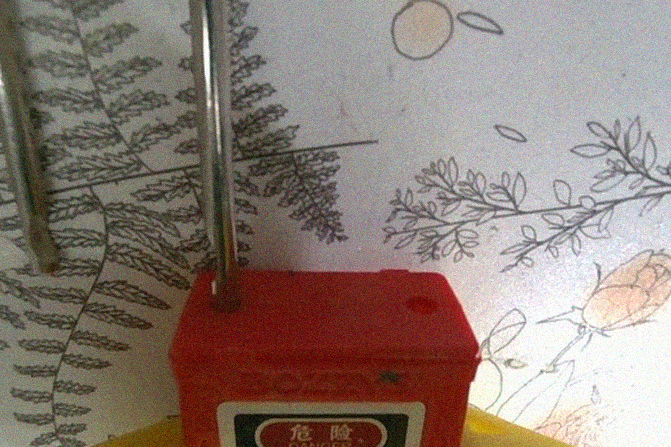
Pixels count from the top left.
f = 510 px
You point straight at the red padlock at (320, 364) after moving 0.0 inches left and 1.3 inches up.
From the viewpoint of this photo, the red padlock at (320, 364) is 2.4 inches away.
